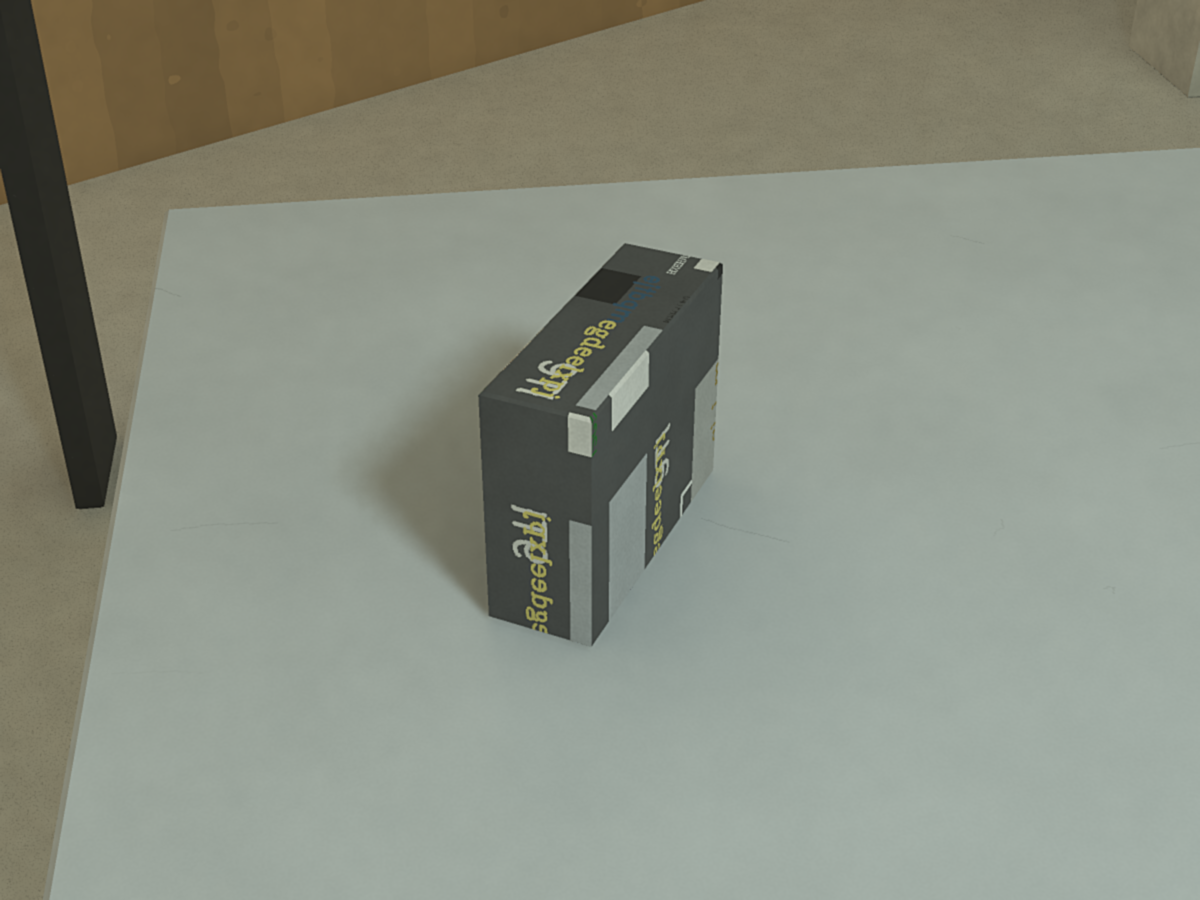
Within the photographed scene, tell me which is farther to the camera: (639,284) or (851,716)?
(639,284)

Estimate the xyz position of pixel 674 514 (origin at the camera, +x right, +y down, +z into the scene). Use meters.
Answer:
(0.020, 0.018, 0.444)

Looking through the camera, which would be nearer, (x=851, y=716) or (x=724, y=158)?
(x=851, y=716)

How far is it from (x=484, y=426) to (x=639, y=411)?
4.0 cm

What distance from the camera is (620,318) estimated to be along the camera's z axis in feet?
1.332

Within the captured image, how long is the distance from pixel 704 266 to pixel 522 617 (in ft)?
0.342

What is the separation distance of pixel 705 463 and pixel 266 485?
0.412 feet

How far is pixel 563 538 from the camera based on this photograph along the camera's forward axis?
0.390 meters

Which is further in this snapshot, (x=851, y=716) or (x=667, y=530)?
(x=667, y=530)

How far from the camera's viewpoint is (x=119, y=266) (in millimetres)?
2258

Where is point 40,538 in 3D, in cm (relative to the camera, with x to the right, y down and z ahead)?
(-59.9, 9.5, 173.9)

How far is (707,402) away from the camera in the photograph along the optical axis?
1.470ft

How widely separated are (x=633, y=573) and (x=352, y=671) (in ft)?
0.252

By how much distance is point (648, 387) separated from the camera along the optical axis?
0.399m

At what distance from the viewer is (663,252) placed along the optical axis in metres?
0.436

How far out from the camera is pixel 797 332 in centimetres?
53.7

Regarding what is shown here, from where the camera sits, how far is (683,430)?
1.423 feet
